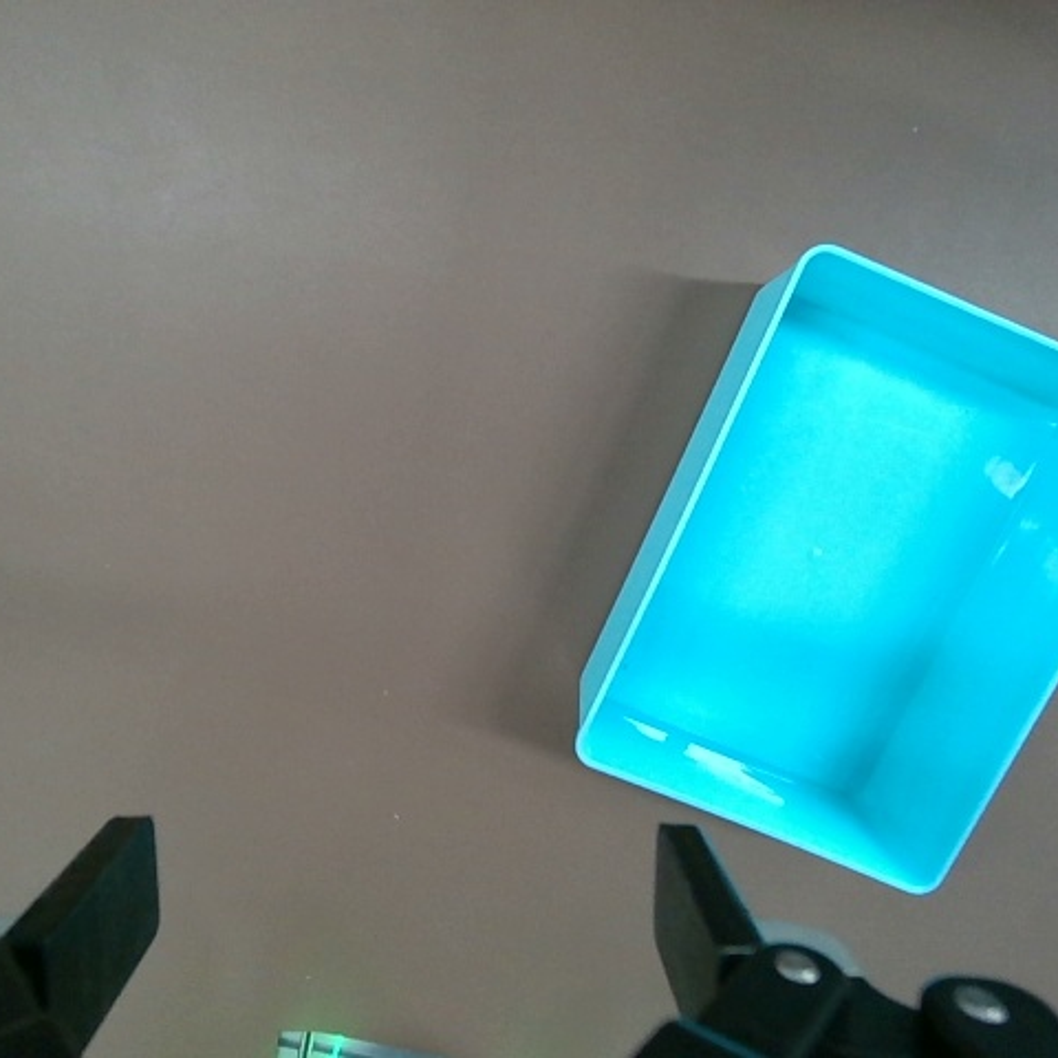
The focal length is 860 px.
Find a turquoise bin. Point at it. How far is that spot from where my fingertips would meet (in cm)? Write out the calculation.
Where the fingertips would meet: at (414, 843), depth: about 16.4 cm
Turquoise bin: at (913, 501), depth: about 57.1 cm
Ahead = object depth - fingertip depth = 57.1 - 16.4 = 40.7 cm
Right of the fingertips: about 30.9 cm
Down from the fingertips: about -8.1 cm
Straight-line distance = sqrt(ahead^2 + right^2 + down^2) = sqrt(40.7^2 + 30.9^2 + (-8.1)^2) = 51.7 cm
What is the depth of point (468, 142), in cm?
53.8
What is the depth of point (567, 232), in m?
0.547
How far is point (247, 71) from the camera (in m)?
0.535
